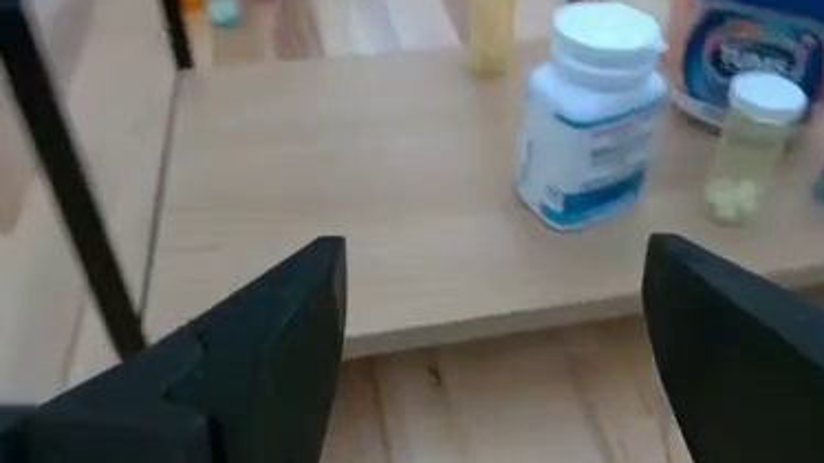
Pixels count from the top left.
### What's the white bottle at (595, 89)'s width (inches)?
Roughly 2.0 inches

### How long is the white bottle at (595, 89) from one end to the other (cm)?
Roughly 9.1 centimetres

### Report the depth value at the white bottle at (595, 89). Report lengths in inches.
Roughly 10.3 inches

